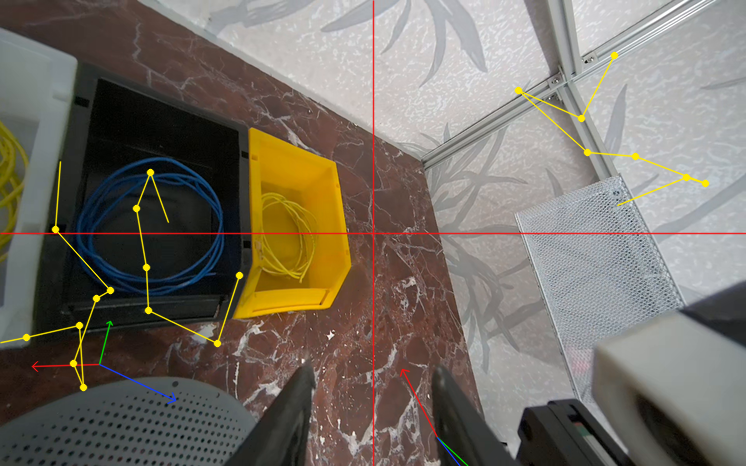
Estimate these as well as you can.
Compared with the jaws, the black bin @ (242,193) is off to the left.
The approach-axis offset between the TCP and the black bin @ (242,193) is 17.8 cm.
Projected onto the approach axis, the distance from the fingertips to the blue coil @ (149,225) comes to 16.8 cm.
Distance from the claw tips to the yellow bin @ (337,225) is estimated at 25.5 cm.
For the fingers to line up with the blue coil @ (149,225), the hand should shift 21.1 cm to the left.
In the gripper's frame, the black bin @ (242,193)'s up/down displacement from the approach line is 0.7 cm up.
